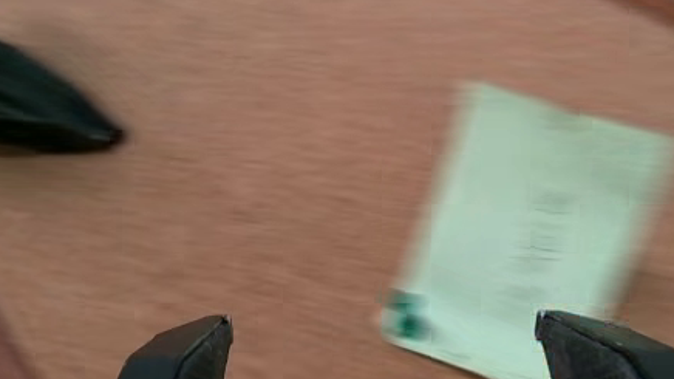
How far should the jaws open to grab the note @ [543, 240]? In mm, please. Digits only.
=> 59
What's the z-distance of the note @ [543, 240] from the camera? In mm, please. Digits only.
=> 165
